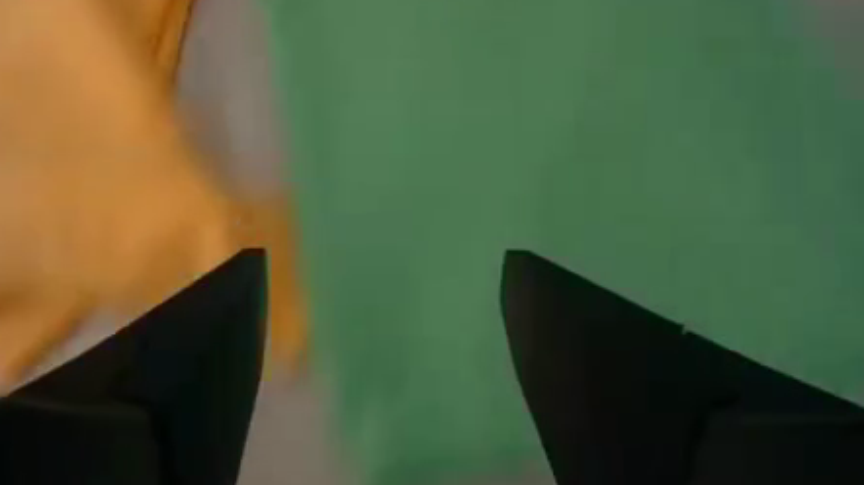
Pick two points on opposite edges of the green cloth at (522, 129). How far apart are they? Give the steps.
Real size ≈ 19.1 cm
Opposite edges: (291, 166), (862, 76)
Size in the image = √((862 - 291)² + (166 - 76)²) = 578 px
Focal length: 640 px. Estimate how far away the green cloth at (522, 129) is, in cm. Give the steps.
Depth = focal length × real size / size in the image = 640 × 19.1 / 578 = 21.1 cm
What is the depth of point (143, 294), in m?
0.214
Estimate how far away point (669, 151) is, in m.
0.205
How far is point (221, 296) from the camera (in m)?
0.084
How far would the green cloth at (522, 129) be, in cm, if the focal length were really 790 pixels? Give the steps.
Depth = focal length × real size / size in the image = 790 × 19.1 / 578 = 26.1 cm
